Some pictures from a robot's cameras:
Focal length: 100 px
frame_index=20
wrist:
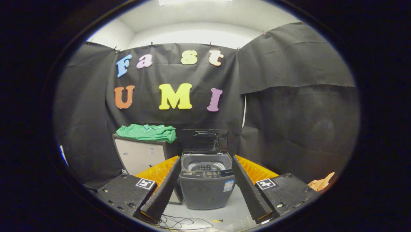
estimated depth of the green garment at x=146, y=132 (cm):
54.9
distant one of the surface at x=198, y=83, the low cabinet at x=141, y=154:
surface at x=198, y=83
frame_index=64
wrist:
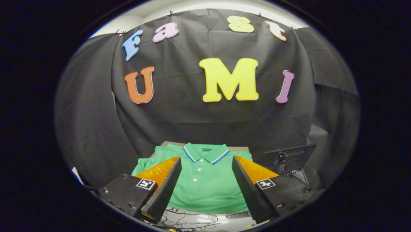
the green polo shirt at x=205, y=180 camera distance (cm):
21.0
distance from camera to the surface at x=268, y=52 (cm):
44.8
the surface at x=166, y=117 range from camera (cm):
69.5
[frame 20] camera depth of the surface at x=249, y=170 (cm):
10.0
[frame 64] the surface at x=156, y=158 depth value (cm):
26.2
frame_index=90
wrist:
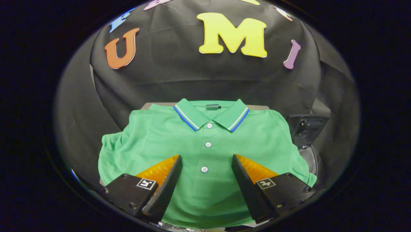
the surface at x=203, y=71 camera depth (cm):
48.1
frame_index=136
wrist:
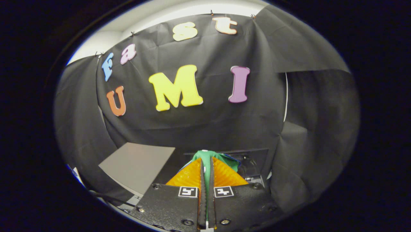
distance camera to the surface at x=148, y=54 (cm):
52.5
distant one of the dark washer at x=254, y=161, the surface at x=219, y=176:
dark washer at x=254, y=161
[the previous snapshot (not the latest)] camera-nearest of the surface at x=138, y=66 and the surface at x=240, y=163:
surface at x=240, y=163
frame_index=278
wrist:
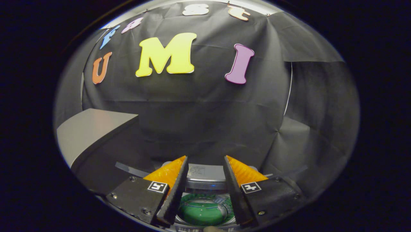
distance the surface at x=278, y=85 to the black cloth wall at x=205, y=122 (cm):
51.3
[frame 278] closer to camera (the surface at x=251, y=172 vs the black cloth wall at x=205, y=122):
surface at x=251, y=172
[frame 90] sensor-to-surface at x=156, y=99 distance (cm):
58.7
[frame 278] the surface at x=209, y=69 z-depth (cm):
48.1
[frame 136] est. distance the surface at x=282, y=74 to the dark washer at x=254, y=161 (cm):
62.6
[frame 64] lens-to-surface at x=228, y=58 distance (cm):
50.3
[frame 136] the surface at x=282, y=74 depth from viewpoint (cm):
49.6
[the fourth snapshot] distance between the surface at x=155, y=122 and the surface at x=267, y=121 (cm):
83.7
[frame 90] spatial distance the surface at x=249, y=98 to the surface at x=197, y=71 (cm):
36.8
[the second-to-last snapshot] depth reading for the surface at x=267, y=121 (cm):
65.0
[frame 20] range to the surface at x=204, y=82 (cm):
106.3
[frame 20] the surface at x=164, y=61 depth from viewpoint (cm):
93.4
